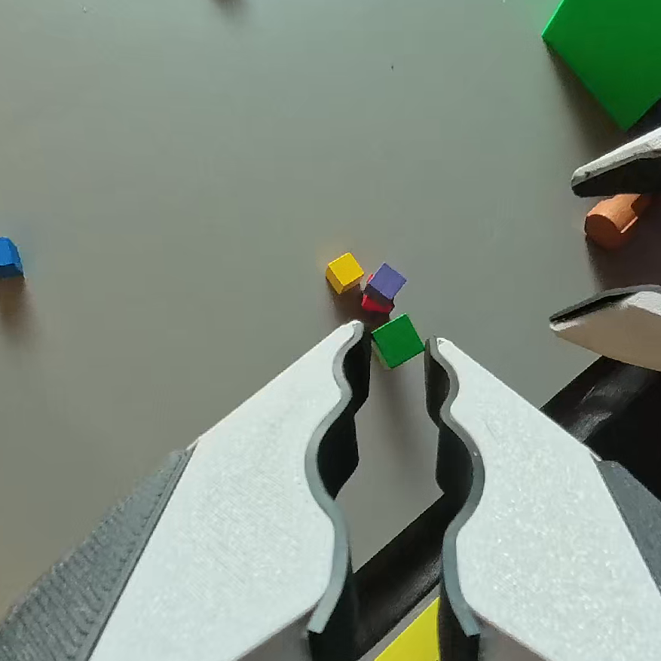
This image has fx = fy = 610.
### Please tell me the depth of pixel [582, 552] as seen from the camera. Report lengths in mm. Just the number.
72

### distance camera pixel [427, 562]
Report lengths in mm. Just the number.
216

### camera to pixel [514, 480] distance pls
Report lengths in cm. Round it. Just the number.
9

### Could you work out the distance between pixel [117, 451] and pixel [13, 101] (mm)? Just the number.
133

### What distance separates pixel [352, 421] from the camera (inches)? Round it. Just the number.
4

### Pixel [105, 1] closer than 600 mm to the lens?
yes

